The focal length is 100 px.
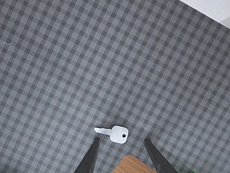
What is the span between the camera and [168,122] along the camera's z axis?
0.117m

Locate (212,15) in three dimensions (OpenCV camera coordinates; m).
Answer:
(0.926, -0.666, 0.978)

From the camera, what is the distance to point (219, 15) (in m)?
0.979

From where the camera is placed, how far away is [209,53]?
0.113 metres

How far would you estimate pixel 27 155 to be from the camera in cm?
11.6

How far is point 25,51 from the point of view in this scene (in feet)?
0.359

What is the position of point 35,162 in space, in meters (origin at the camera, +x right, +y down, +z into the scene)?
(-0.090, 0.085, 0.117)

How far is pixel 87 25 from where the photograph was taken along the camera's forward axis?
109 mm

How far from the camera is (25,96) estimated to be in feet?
0.368

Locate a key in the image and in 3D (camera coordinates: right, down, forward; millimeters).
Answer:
(114, 133), at (0, 51, 113)

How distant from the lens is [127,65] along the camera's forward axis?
11.2 cm

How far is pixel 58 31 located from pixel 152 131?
15.0 cm

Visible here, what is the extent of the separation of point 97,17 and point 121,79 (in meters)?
0.071
